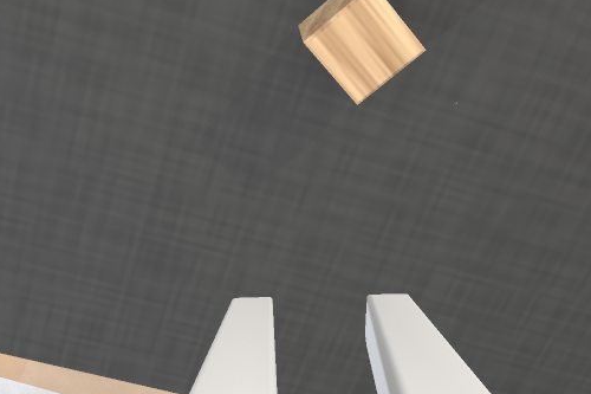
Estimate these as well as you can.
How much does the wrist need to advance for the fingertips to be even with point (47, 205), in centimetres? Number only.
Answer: 15.3
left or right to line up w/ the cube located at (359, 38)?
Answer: right
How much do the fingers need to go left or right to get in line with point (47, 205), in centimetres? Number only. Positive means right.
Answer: -9.7
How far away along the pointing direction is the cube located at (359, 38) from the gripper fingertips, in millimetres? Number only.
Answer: 122
